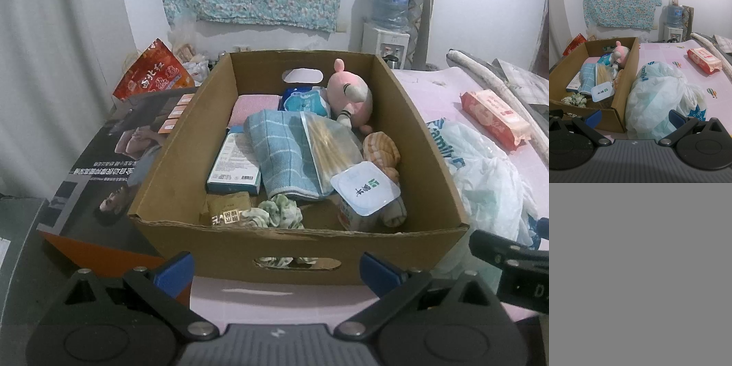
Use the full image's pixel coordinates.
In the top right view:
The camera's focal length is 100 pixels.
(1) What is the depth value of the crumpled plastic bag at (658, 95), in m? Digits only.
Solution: 0.187
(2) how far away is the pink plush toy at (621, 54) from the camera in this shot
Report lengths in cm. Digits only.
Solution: 38.7
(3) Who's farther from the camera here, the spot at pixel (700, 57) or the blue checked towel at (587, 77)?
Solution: spot at pixel (700, 57)
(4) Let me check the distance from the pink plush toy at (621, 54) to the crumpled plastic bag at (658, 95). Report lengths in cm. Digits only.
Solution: 27.3
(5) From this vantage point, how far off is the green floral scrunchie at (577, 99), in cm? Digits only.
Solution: 27.7
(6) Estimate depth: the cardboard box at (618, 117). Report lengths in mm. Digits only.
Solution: 193
